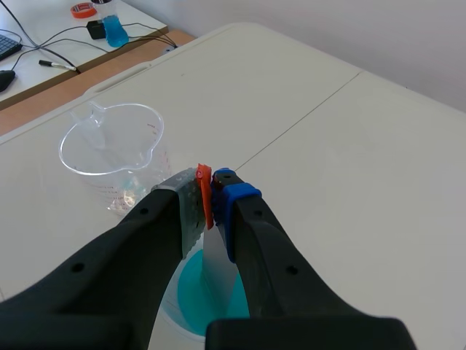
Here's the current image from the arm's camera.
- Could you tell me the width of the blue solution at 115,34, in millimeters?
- 60 millimeters
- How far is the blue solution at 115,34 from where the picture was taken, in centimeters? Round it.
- 91 centimeters
